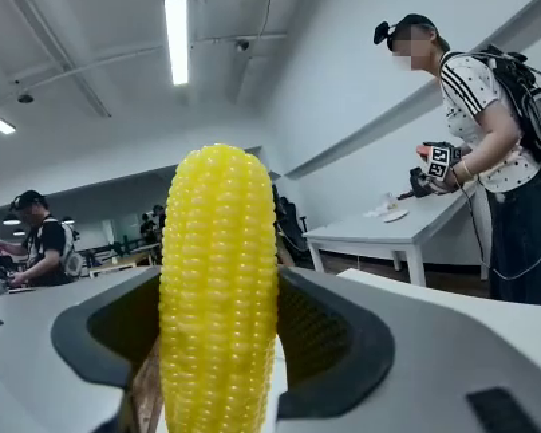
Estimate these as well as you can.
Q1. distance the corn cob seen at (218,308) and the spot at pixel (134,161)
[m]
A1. 3.56 meters.

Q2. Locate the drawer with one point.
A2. The camera can't see the drawer from here.

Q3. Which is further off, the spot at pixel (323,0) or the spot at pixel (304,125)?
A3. The spot at pixel (304,125).

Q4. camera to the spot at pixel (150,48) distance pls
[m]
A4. 1.43 meters.

